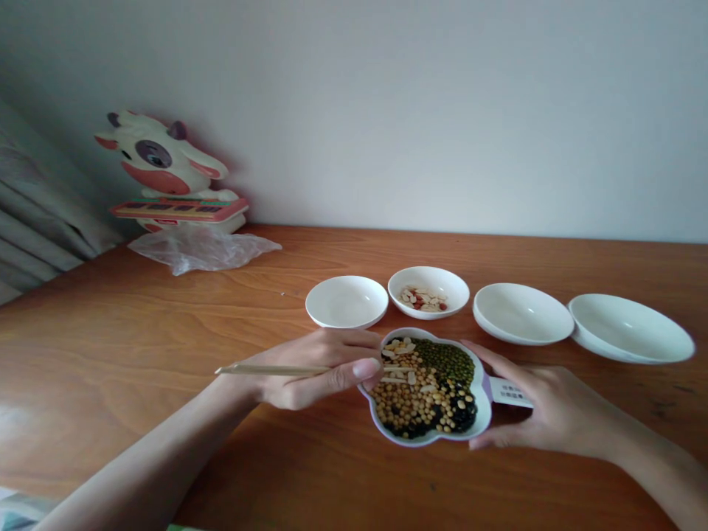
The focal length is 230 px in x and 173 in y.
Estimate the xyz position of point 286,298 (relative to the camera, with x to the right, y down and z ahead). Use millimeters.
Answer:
(-118, 78, 406)

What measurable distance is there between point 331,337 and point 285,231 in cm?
44.6

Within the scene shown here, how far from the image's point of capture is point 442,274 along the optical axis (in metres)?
0.352

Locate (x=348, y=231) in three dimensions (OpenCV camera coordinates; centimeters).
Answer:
(-1.1, -11.1, 56.6)

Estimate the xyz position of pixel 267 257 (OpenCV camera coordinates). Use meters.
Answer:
(-0.184, -0.022, 0.503)

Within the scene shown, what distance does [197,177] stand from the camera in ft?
1.651

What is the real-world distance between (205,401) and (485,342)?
0.335 m

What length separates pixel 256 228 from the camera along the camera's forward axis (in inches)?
23.53

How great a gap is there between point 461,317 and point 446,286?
0.078 metres

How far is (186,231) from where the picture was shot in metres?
0.527

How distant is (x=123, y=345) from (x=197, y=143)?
1.602 ft

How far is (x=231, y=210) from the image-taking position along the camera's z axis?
52.8cm

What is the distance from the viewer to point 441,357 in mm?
275

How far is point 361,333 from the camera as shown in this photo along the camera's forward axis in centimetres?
21.4

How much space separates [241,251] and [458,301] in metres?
0.421

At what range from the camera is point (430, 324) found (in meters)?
0.363

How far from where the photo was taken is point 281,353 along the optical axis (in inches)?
8.15

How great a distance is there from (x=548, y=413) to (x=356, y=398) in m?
0.184
